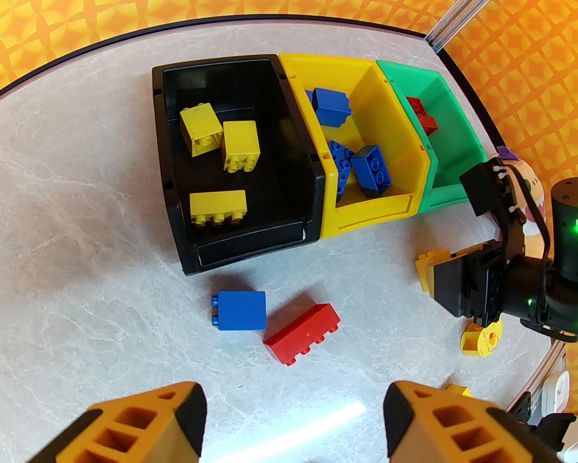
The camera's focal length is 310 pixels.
Sideways bump of the blue square brick at (332, 108) with the gripper: leading edge is left or right, camera view? Right.
To approach the yellow square brick at (240, 148) from the side away from the blue square brick at (332, 108), do I come in from the left or right, in the camera view? Left.
